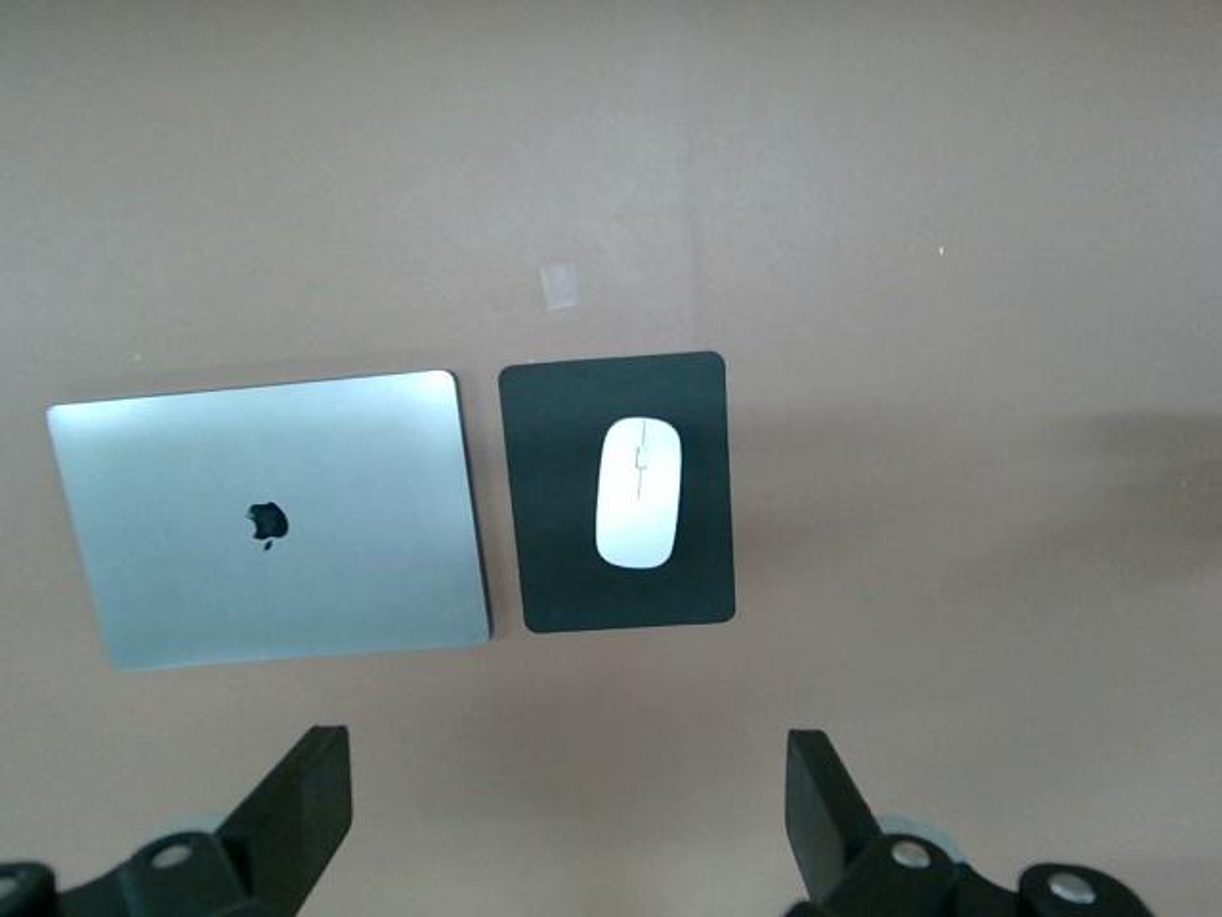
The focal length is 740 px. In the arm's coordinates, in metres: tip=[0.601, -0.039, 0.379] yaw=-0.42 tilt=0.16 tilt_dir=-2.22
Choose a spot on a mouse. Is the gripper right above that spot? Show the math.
Mouse: pixel (642, 449)
Where the gripper would land: (621, 427)
Error right in the image ≈ 0.015 m
Error up in the image ≈ -0.016 m
Image right, in the arm's axes = (cos(yaw), sin(yaw)) = (cos(-0.42), sin(-0.42)) = (0.913, -0.408)
Image up, in the arm's axes = (-sin(yaw), cos(yaw)) = (0.408, 0.913)
Move = error right × image right + error up × image up = 0.015 × (0.913, -0.408) + (-0.016) × (0.408, 0.913) = (0.007, -0.021) m
New position = tip + move = (0.601, -0.039) + (0.007, -0.021) = (0.608, -0.060) m
Distance to move = √(0.007² + (-0.021)²) = 0.022 m
Lined up (within 0.02 m)? 0.022 ≥ 0.02, so no
